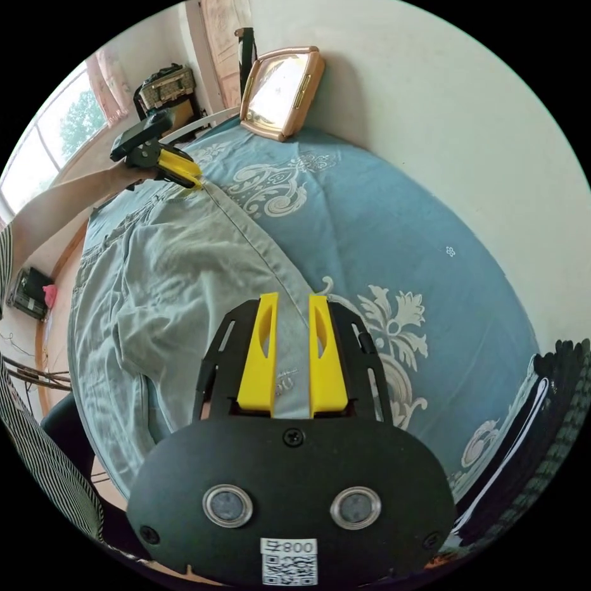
| estimated depth of the point at column 171, row 353 | 0.24 meters |
| sensor-to-point at column 316, row 219 distance | 0.32 meters |
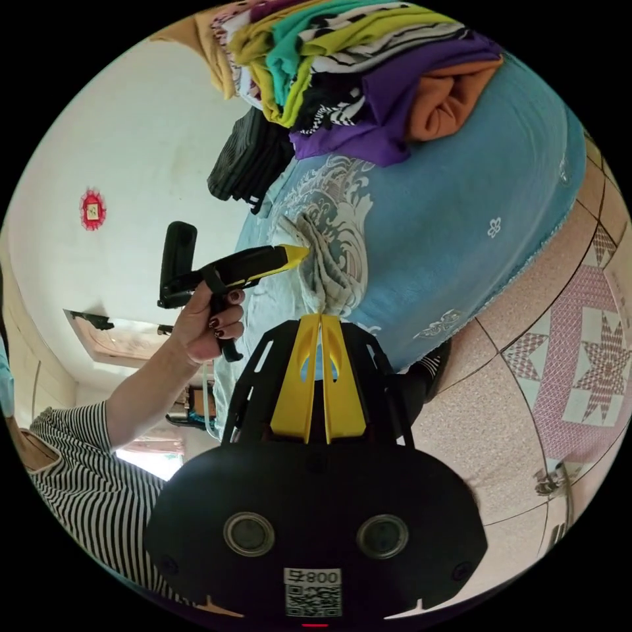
| estimated depth of the point at column 206, row 237 | 1.00 meters |
| sensor-to-point at column 361, row 286 distance | 0.22 meters |
